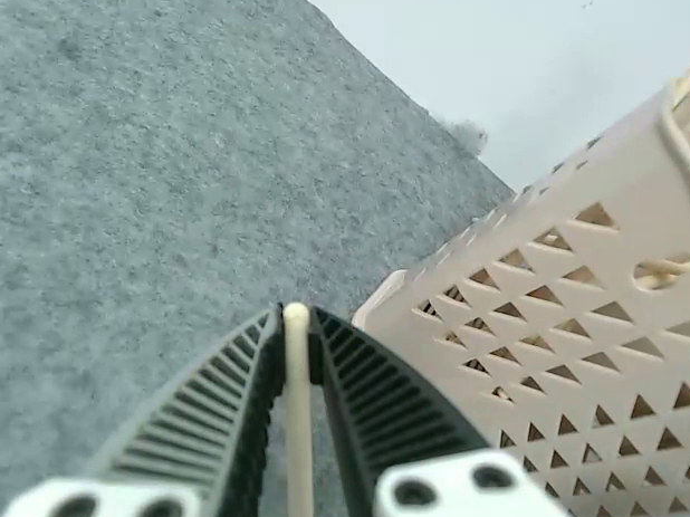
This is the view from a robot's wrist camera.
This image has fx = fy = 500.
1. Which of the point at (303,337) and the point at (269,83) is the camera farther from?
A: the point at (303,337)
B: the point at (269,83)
B
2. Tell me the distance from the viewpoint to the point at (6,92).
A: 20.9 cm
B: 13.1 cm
A
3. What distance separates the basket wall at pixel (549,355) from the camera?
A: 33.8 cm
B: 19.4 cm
B
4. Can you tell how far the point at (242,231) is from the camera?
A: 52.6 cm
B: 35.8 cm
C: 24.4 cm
C
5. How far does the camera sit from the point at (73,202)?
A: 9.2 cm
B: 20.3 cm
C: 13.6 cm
B
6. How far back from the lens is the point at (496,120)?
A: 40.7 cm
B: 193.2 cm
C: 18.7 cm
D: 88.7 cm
A
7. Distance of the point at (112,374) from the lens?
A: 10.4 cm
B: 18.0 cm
B
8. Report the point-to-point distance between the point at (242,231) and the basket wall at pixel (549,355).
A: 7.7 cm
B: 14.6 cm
B
